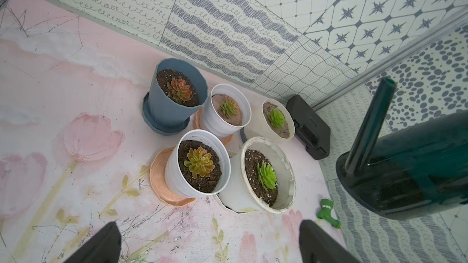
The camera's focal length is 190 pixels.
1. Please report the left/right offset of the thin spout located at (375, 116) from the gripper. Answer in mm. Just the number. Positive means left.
-174
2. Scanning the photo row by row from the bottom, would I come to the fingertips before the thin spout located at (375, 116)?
yes
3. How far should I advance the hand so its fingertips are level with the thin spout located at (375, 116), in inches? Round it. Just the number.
5
